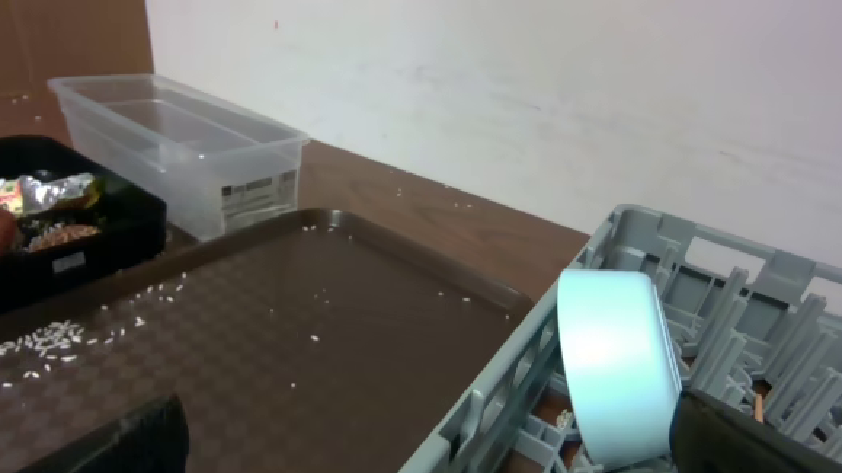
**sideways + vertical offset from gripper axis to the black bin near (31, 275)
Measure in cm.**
30.4 cm left; 8.6 cm down.

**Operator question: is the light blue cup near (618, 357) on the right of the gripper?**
Yes.

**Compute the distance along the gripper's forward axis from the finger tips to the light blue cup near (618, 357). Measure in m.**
About 0.116 m.

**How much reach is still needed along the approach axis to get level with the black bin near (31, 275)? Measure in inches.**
About 9.5 in.

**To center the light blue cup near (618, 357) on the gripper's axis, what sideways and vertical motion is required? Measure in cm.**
9.0 cm right; 6.6 cm down.

